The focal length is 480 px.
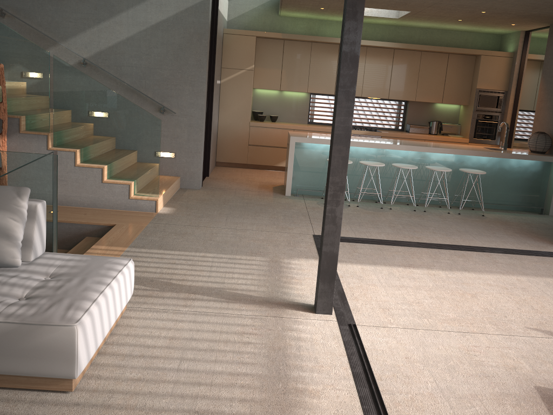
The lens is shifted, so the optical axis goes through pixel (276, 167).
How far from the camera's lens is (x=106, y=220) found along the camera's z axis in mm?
5304

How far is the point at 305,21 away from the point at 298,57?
82 cm

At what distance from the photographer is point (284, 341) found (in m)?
3.08

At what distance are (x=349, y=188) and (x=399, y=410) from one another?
194 inches

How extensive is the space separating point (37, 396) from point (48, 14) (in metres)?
5.78

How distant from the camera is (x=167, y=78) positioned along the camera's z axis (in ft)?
22.5

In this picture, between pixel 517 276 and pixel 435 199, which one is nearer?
pixel 517 276

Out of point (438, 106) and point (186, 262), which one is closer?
point (186, 262)

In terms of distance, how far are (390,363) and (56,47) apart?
242 inches

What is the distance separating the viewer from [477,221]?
6551mm

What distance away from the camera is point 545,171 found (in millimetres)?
7342

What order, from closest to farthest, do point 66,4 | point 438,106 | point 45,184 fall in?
point 45,184, point 66,4, point 438,106

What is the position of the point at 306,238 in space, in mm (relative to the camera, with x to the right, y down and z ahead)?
(328, 779, 5225)

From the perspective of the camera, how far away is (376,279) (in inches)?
169

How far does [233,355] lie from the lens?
2879mm

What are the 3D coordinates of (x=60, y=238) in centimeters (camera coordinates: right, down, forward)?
(-236, 77, 522)

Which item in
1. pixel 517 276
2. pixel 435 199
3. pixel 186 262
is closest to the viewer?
pixel 186 262

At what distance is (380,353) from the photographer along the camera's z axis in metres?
3.07

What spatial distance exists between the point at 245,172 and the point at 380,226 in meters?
3.44

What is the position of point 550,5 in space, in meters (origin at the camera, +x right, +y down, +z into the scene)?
(3.65, -2.15, 6.35)

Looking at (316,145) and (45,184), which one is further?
(316,145)

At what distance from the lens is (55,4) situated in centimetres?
667

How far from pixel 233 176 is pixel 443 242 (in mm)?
3929
